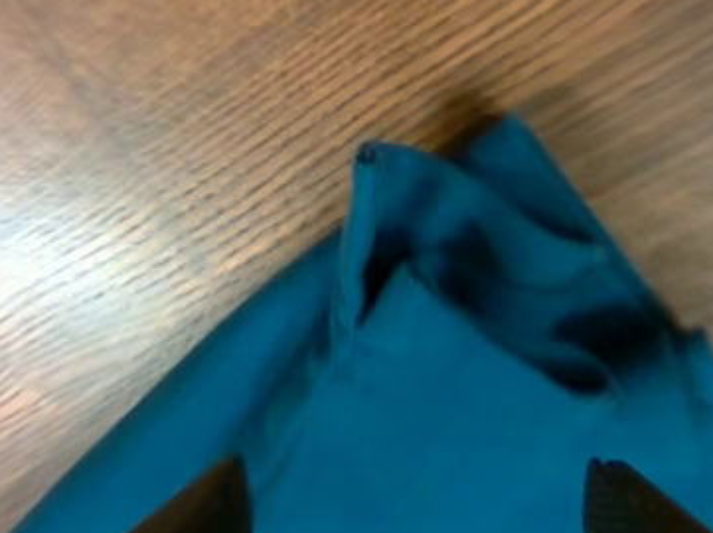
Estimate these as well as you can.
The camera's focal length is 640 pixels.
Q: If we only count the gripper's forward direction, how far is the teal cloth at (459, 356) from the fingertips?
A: About 7.6 centimetres, forward only.
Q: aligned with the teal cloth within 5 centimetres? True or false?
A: true
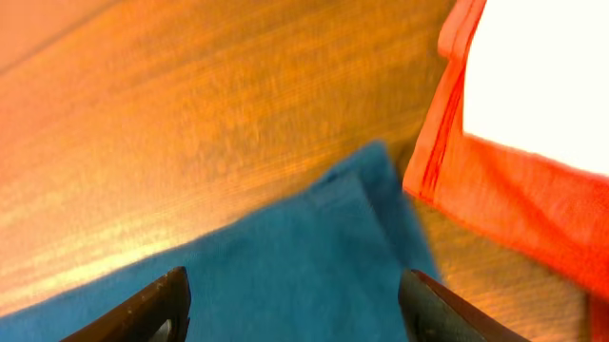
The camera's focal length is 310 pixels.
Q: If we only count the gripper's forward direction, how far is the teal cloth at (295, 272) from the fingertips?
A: About 4.9 centimetres, forward only.
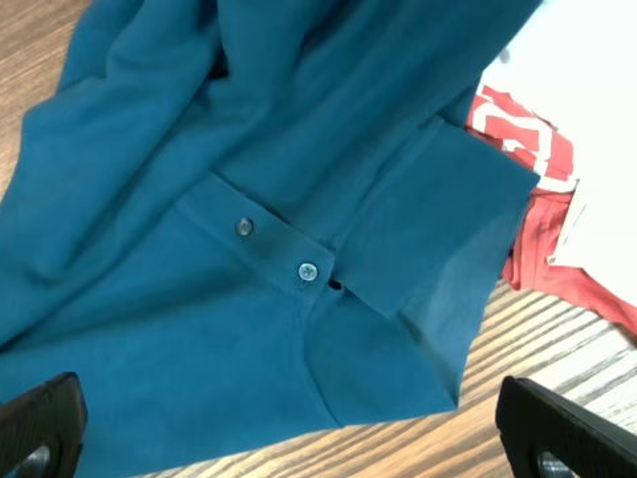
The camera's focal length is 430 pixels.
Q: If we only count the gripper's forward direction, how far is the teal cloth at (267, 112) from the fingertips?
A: About 20.4 centimetres, forward only.
